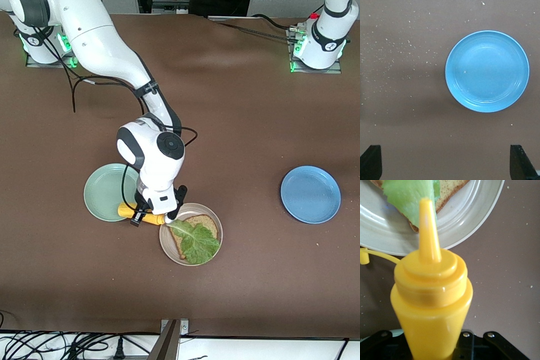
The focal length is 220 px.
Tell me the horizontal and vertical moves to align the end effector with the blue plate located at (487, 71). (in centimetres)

right by 7.4 / up by 2.0

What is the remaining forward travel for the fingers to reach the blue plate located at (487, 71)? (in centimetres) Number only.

37.0

